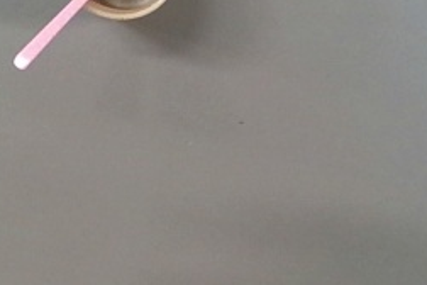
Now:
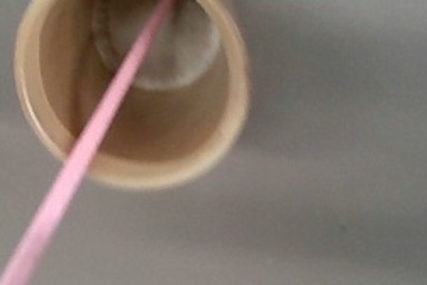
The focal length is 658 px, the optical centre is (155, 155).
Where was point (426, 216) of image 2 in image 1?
[295, 117]
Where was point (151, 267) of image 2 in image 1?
[107, 142]
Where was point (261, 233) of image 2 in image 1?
[185, 121]
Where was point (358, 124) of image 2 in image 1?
[252, 48]
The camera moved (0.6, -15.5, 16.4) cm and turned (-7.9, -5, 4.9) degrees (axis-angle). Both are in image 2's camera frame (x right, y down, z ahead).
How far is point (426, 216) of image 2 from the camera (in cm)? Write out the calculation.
In image 1: (295, 117)
Lens distortion: small
Corrected for the turn = (295, 117) rotated by (7.9, 5, -4.9) degrees = (352, 8)
Shift in y = 8 − 216 = -208 px
Pixels from centre = 8 − 155 = -147 px
Depth = (focal length × move down − pixels from centre × move ahead) ÷ shift = (658 × (-15.5) − (-147) × 16.4) ÷ (-208) = (-10199 − (-2410.8)) ÷ (-208) = -7788.2 ÷ (-208) = 37.4 cm
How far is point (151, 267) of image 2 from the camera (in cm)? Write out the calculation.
In image 1: (107, 142)
Lens distortion: small
Corrected for the turn = (107, 142) rotated by (7.9, 5, -4.9) degrees = (159, 52)
Shift in y = 52 − 267 = -215 px
Pixels from centre = 52 − 155 = -103 px
Depth = (focal length × move down − pixels from centre × move ahead) ÷ shift = (658 × (-15.5) − (-103) × 16.4) ÷ (-215) = (-10199 − (-1689.2)) ÷ (-215) = -8509.8 ÷ (-215) = 39.6 cm
